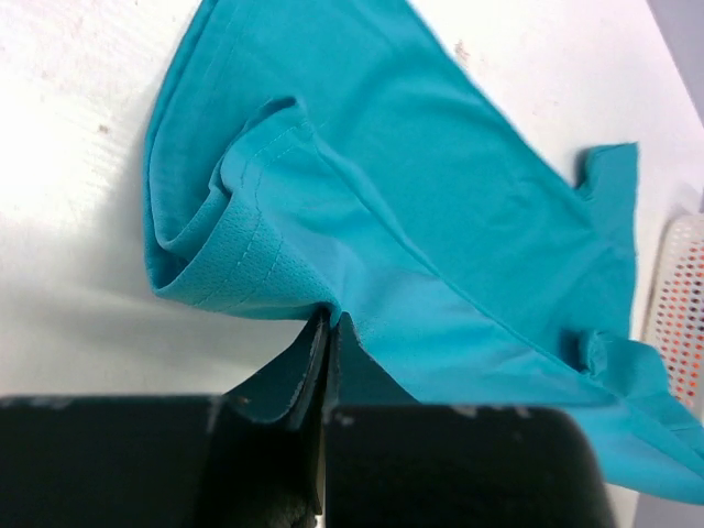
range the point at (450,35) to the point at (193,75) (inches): 7.7
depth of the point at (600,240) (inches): 18.1
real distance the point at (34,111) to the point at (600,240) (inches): 19.3
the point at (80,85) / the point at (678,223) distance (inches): 27.8
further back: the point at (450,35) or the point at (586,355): point at (586,355)
